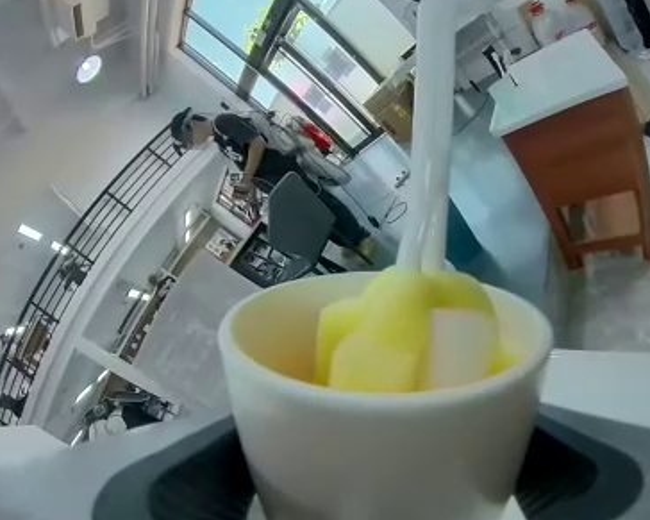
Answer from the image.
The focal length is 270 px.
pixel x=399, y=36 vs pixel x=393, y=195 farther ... Pixel x=399, y=36.
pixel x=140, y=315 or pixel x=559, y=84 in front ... Pixel x=559, y=84.
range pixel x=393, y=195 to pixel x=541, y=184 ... 1.64 m.
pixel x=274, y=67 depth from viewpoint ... 4.19 m.
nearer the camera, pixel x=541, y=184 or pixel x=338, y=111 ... Pixel x=541, y=184.
